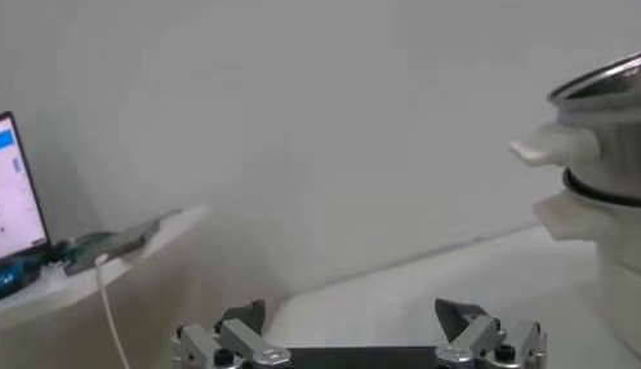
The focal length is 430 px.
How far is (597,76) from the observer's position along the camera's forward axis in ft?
1.32

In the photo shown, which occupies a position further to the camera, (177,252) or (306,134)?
(177,252)

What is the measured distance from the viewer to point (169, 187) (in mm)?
744

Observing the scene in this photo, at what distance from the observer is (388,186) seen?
0.68 meters

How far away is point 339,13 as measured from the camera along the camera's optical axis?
64.2 centimetres

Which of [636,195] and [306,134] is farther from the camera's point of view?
[306,134]

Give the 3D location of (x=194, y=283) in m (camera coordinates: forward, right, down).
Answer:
(0.775, -0.232, 0.182)

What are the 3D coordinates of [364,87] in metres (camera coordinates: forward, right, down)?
(0.656, 0.068, -0.148)

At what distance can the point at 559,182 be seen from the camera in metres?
0.63

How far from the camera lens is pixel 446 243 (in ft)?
2.24

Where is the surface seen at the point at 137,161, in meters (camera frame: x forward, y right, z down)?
(0.745, -0.318, -0.038)

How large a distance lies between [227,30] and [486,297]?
1.768 feet

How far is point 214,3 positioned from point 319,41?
174 millimetres

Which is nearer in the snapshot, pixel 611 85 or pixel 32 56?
pixel 611 85

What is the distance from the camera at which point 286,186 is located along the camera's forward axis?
0.71 m

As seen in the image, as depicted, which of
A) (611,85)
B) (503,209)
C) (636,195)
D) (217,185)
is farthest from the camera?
(217,185)

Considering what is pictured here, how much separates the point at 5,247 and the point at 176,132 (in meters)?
0.34

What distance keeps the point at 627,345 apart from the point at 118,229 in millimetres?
769

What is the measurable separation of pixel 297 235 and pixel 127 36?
42.7 centimetres

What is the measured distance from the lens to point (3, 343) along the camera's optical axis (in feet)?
2.90

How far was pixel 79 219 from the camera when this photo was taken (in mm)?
789

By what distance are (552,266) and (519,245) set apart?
0.09 metres

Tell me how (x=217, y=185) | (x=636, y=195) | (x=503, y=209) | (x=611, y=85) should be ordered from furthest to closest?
1. (x=217, y=185)
2. (x=503, y=209)
3. (x=611, y=85)
4. (x=636, y=195)
